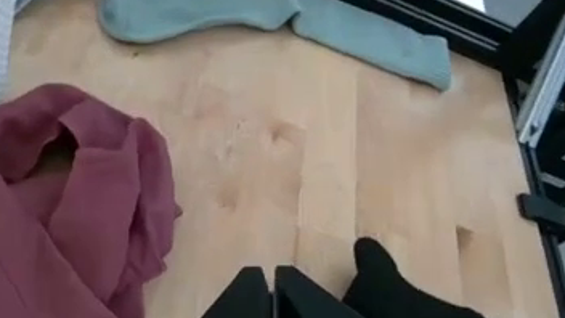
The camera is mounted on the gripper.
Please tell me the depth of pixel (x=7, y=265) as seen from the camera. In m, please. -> Roughly 0.242 m.
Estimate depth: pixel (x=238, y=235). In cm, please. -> Roughly 35.5 cm.
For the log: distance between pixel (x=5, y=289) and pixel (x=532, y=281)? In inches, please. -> Roughly 15.8 in.
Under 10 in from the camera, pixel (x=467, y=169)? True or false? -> False.
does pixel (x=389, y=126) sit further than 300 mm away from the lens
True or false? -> True.
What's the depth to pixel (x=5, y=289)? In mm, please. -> Roughly 238 mm.
